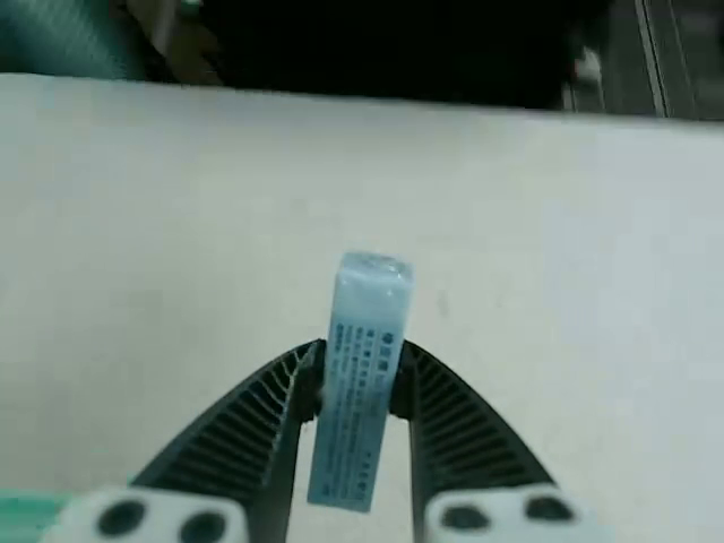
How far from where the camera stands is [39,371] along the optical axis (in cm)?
36.1

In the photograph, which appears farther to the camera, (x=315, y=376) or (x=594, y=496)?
(x=594, y=496)

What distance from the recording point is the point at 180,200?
1.391 ft

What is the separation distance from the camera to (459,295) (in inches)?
14.86

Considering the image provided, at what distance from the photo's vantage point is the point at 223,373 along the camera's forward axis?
13.98 inches

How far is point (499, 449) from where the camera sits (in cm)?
9.1

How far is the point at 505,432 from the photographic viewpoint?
0.095 metres

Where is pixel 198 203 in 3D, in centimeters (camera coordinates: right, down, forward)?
(-14.5, -5.7, 42.2)

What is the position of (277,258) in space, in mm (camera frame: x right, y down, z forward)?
(-75, -10, 396)

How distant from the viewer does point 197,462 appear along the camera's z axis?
8.8 centimetres

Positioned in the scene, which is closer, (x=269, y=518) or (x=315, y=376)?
(x=269, y=518)

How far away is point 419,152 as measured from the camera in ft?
1.433

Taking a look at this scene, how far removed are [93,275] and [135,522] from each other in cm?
37.3

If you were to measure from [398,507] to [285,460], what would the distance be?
0.241 metres

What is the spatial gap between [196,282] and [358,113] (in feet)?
0.672

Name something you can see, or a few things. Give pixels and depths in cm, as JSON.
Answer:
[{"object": "blue stationery block", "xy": [362, 373], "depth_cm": 12.4}]

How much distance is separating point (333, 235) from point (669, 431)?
0.884 feet

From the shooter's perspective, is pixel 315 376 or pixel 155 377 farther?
pixel 155 377
